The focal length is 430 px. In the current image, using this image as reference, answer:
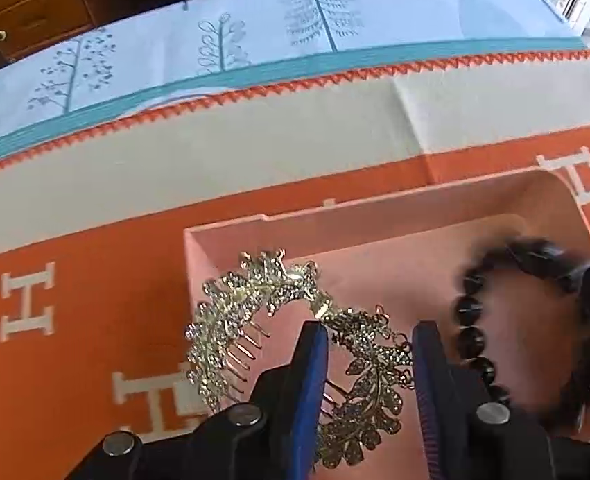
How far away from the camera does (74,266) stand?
226 millimetres

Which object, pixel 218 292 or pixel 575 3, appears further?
pixel 575 3

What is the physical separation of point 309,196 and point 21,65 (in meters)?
0.315

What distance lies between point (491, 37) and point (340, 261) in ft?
0.714

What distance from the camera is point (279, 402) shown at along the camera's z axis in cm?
8.6

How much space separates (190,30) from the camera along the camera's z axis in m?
0.301

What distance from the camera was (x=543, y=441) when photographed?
6.1 centimetres

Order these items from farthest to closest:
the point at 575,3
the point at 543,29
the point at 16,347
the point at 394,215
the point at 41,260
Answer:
the point at 575,3 > the point at 543,29 > the point at 41,260 > the point at 16,347 > the point at 394,215

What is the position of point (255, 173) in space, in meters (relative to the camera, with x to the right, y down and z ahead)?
(-0.023, -0.038, 0.239)

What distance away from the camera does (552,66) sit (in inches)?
10.14

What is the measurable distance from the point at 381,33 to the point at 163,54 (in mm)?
165

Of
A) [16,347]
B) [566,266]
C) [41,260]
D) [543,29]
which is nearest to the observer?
[566,266]

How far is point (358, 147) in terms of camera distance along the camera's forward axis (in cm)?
23.9

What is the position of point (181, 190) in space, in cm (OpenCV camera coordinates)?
(-6.6, -2.8, 23.9)

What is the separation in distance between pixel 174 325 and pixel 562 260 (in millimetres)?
177

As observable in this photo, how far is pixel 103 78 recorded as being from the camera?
28.8 centimetres

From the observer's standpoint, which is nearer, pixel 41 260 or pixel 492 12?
pixel 41 260

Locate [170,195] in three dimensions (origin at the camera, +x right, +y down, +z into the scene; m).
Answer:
(-0.073, -0.024, 0.239)

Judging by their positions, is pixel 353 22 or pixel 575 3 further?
pixel 575 3

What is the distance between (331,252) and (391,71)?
13.5 cm

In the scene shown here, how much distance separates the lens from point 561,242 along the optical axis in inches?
6.96

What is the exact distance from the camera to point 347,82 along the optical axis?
0.261 meters

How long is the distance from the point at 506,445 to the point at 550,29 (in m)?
0.350
